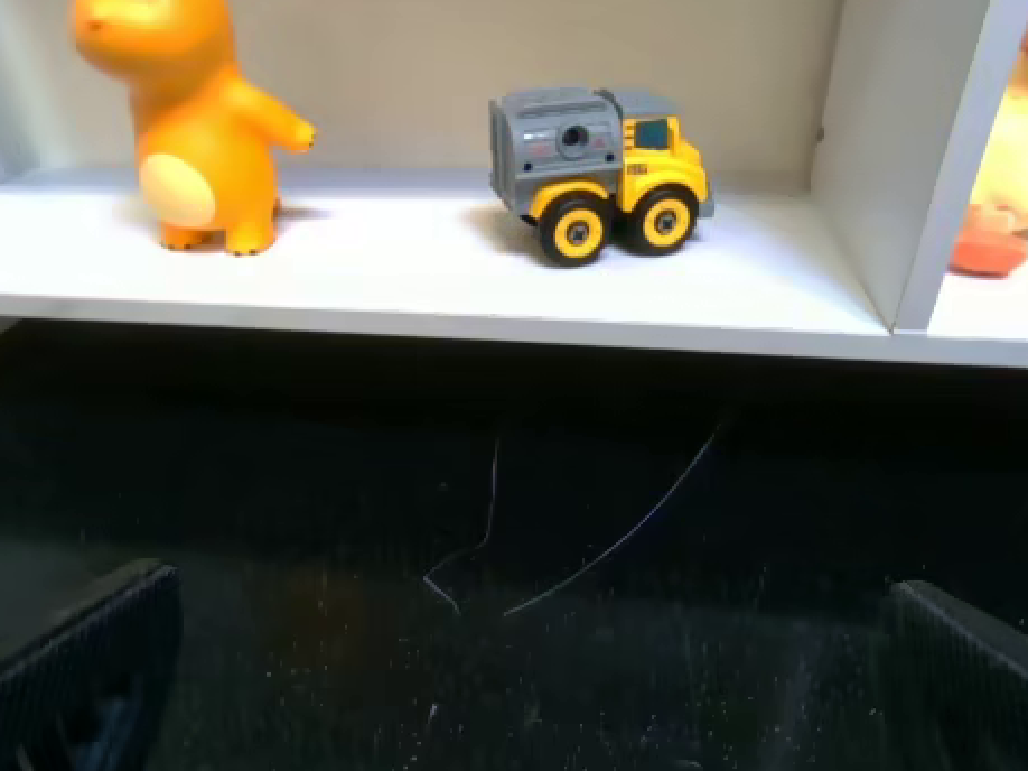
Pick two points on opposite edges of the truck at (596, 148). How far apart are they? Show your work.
True size ≈ 6.7 cm
Edges: (589, 90), (608, 243)
Size in pixels = √((608 − 589)² + (243 − 90)²) = 154 px
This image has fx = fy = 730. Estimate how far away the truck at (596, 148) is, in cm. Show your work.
Depth = focal length × true size / size in pixels = 730 × 6.7 / 154 = 31.8 cm
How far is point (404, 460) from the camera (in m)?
0.37
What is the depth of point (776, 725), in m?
0.24
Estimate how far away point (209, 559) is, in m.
0.32
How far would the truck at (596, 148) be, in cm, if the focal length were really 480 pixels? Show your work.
Depth = focal length × true size / size in pixels = 480 × 6.7 / 154 = 20.9 cm
